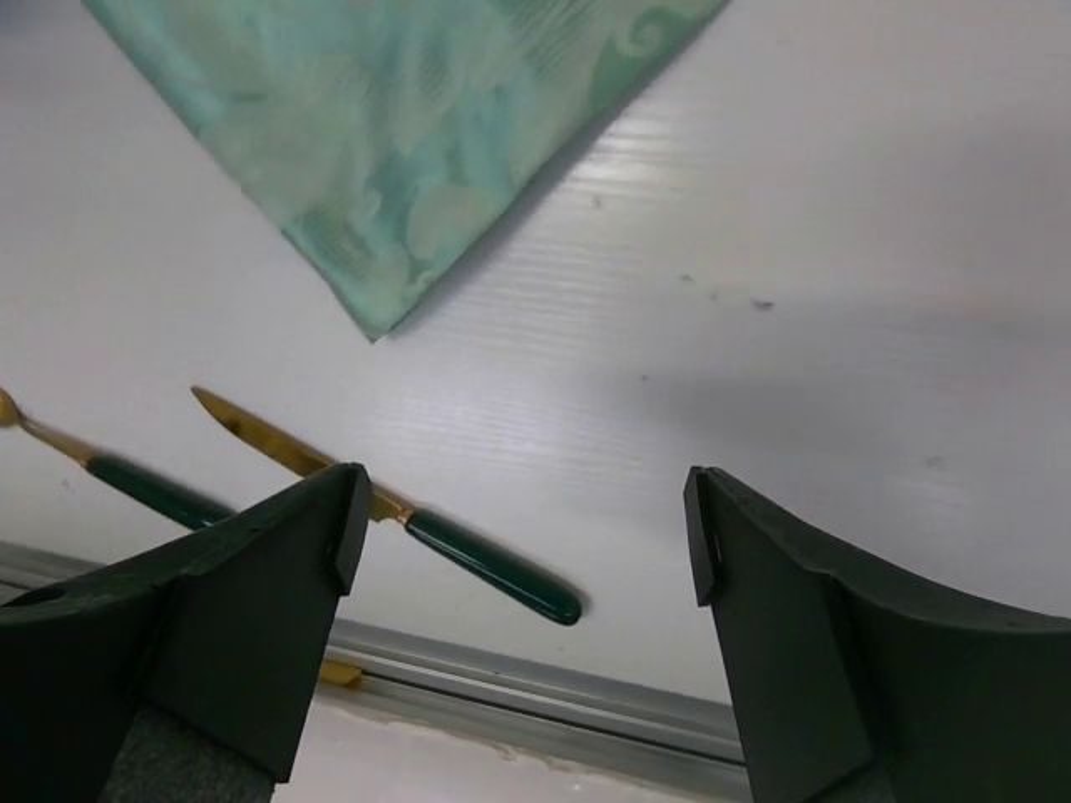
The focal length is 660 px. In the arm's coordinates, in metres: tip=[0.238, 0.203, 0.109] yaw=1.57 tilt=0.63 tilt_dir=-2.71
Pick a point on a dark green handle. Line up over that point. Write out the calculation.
Dark green handle: at (532, 586)
Where the gripper would land: (614, 373)
Gap right in the image ≈ -0.030 m
Gap up in the image ≈ -0.092 m
Image right, in the arm's axes = (cos(yaw), sin(yaw)) = (cos(1.57), sin(1.57)) = (0.001, 1.000)
Image up, in the arm's axes = (-sin(yaw), cos(yaw)) = (-1.000, 0.001)
Move = gap right · image right + gap up · image up = -0.030 · (0.001, 1.000) + (-0.092) · (-1.000, 0.001) = (0.092, -0.030) m
New position = tip + move = (0.238, 0.203) + (0.092, -0.030) = (0.330, 0.173) m
Length of the move = √(0.092² + (-0.030)²) = 0.097 m
Lined up to begin with (within 0.02 m)? 0.097 ≥ 0.02, so no
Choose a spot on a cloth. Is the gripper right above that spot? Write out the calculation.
Cloth: at (380, 126)
Where the gripper would land: (614, 373)
Gap right in the image ≈ -0.083 m
Gap up in the image ≈ 0.084 m
Image right, in the arm's axes = (cos(yaw), sin(yaw)) = (cos(1.57), sin(1.57)) = (0.001, 1.000)
Image up, in the arm's axes = (-sin(yaw), cos(yaw)) = (-1.000, 0.001)
Move = gap right · image right + gap up · image up = -0.083 · (0.001, 1.000) + 0.084 · (-1.000, 0.001) = (-0.084, -0.083) m
New position = tip + move = (0.238, 0.203) + (-0.084, -0.083) = (0.154, 0.120) m
Length of the move = √((-0.084)² + (-0.083)²) = 0.118 m
Lined up (within 0.02 m)? 0.118 ≥ 0.02, so no
